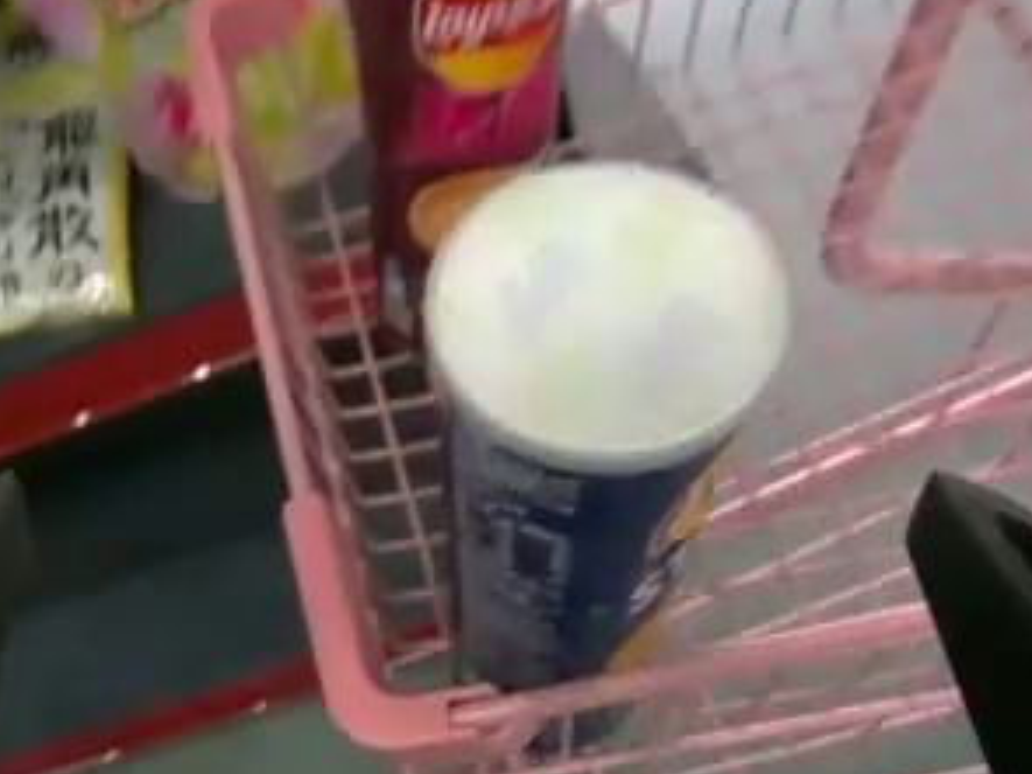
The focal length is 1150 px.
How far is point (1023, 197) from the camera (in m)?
1.08
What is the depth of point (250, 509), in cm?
102.4
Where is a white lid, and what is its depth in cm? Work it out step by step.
Location: (606, 295)
Edges: (428, 316), (785, 316)
Apparent size = 785 - 428 = 357 px
Actual size ≈ 6.2 cm
Distance = focal length × actual size / apparent size = 1150 × 6.2 / 357 = 20.0 cm
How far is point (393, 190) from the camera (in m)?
0.39
